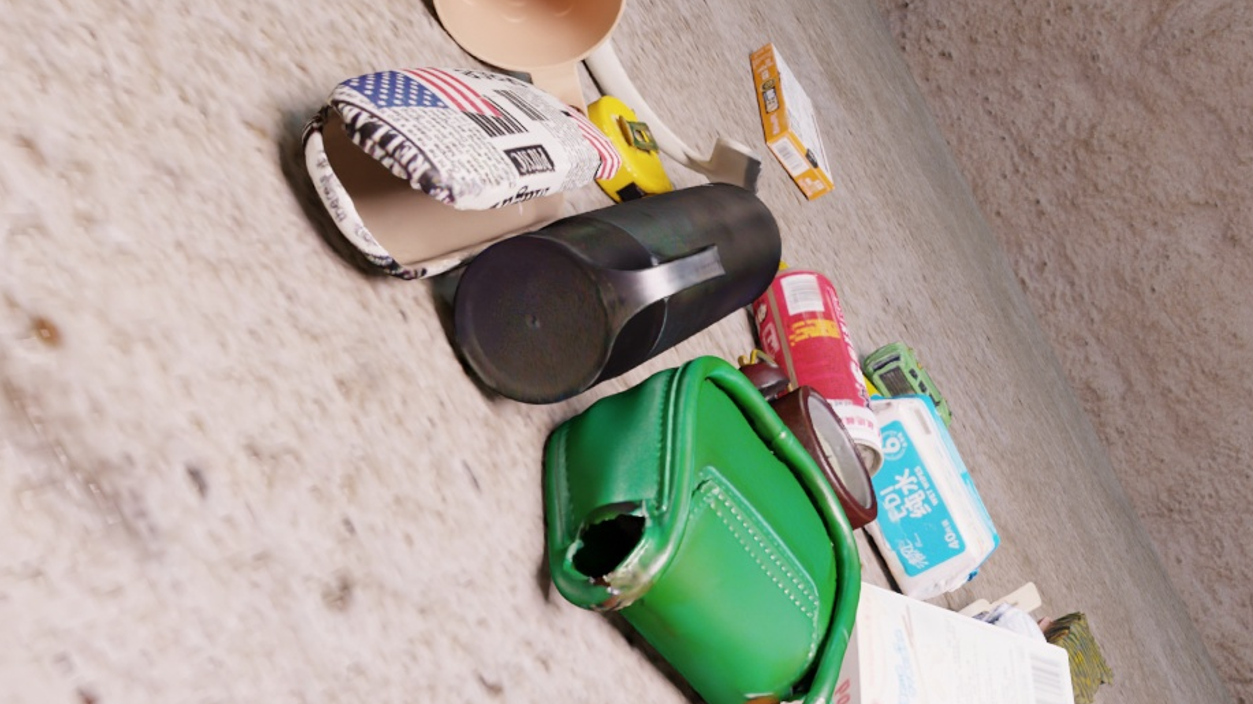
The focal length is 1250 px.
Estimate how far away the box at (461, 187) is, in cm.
45.2
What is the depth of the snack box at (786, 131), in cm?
111.3
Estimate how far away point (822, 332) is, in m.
0.894
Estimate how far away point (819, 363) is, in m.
0.713
